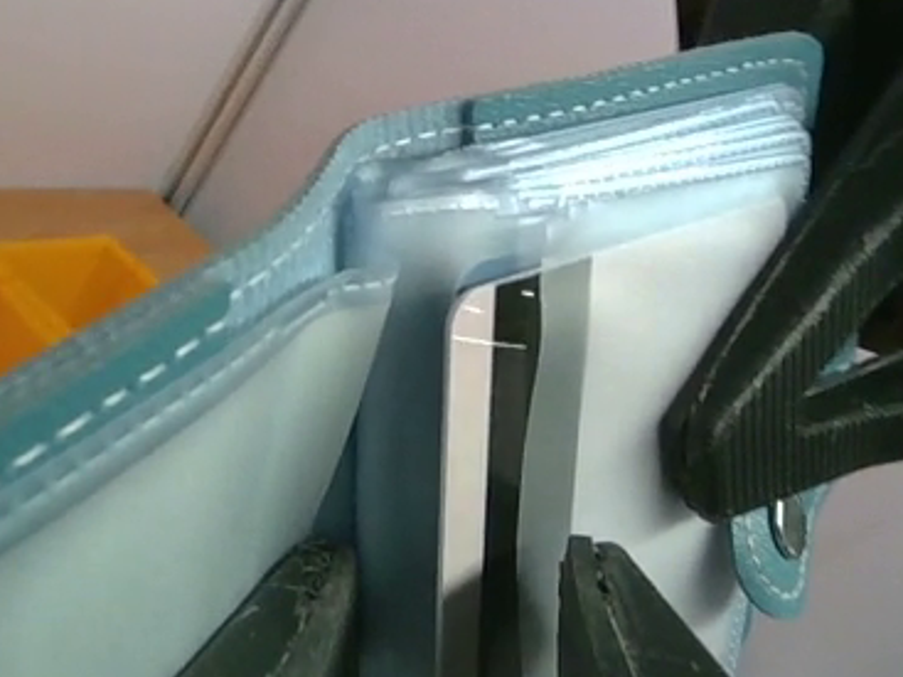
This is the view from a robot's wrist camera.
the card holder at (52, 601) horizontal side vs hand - left
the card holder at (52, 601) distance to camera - 7 centimeters
